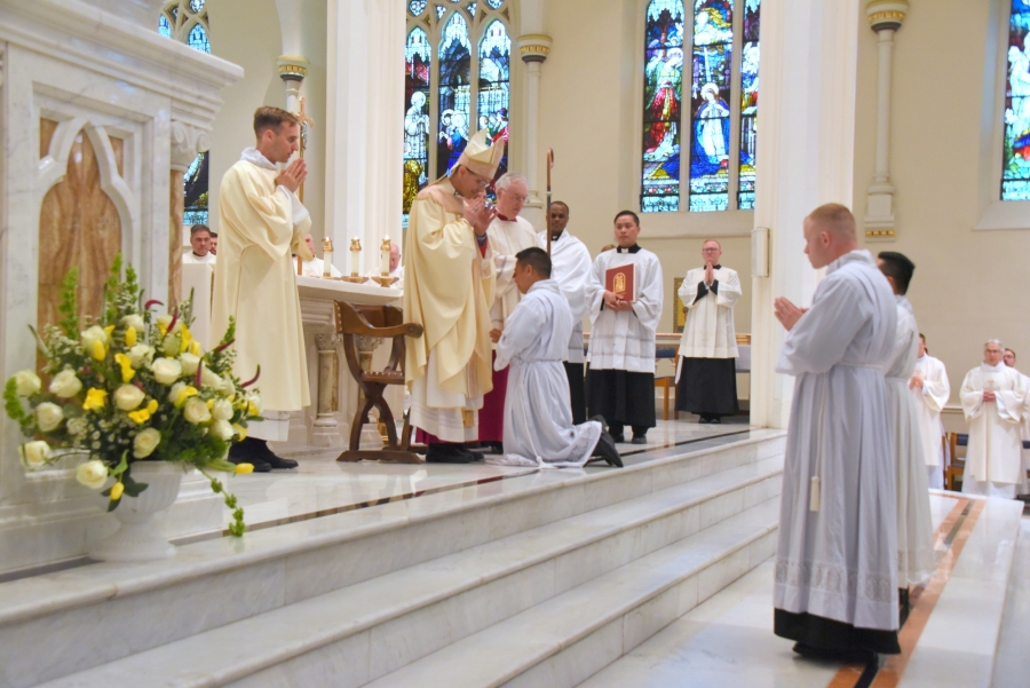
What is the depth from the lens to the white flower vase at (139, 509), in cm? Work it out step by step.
Edge pixels: (138, 461), (138, 561)
Actual size parallel to the image plane: about 27.6 cm
Size in pixels = 561 - 461 = 100 px
Focal length: about 980 px
Depth = focal length * actual size / size in pixels = 980 * 27.6 / 100 = 270.5 cm
